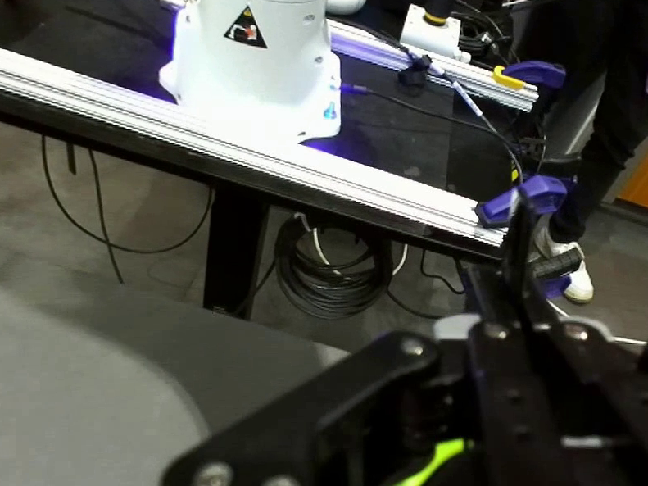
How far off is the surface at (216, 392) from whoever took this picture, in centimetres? About 32.2 centimetres
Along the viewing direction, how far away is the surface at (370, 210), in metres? About 0.574 metres
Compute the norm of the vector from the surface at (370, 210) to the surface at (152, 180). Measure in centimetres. About 123.5 centimetres
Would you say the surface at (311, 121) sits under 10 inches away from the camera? No
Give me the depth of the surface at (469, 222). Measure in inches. About 21.8 inches
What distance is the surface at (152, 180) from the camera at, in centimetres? About 169.5 centimetres
